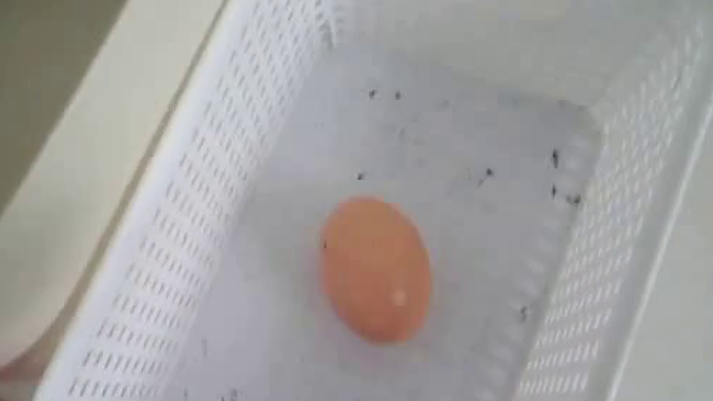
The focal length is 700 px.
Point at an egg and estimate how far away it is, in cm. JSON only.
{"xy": [377, 270], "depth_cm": 28.1}
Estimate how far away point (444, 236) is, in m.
0.28
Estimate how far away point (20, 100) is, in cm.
31.9
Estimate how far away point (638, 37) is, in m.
0.24
